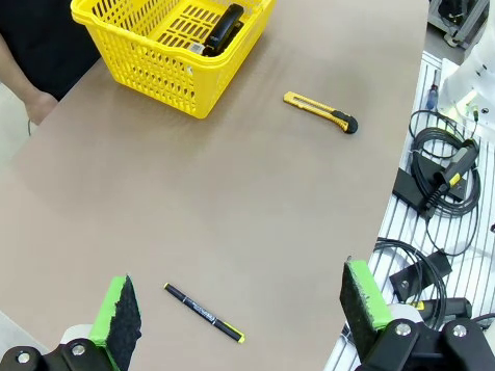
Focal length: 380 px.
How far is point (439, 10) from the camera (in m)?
2.06
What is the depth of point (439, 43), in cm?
213.8
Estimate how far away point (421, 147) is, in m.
0.81
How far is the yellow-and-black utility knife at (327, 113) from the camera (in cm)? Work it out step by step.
True size ~ 14.5 cm
Endpoints: (286, 92), (357, 128)
Size in pixels = sqrt((357 - 286)**2 + (128 - 92)**2) = 80 px
Distance from the camera = focal length * true size / size in pixels = 380 * 14.5 / 80 = 68.9 cm
